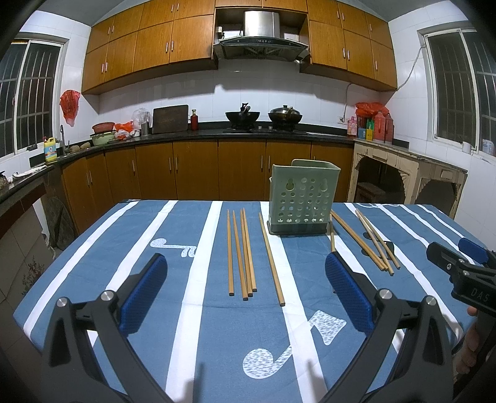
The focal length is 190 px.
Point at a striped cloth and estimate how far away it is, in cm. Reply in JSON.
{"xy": [207, 346], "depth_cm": 16.5}
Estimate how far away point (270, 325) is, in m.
0.196
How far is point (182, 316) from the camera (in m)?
0.199
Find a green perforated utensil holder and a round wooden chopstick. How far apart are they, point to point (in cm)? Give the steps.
Green perforated utensil holder: at (302, 188), depth ≈ 35.0 cm
Round wooden chopstick: at (229, 249), depth ≈ 33.8 cm
Difference across the image ≈ 17.7 cm
Depth difference = 35.0 - 33.8 = 1.2 cm
Straight-line distance = √(difference across the image² + depth difference²) = √(17.7² + 1.2²) = 17.7 cm
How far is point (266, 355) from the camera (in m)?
0.157
